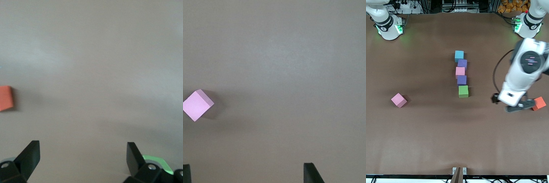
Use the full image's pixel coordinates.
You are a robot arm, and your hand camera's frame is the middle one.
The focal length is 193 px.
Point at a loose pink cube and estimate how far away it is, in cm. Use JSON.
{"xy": [197, 105], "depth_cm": 51.8}
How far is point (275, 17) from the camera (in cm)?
54.8
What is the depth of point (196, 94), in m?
0.514
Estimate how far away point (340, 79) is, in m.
0.580
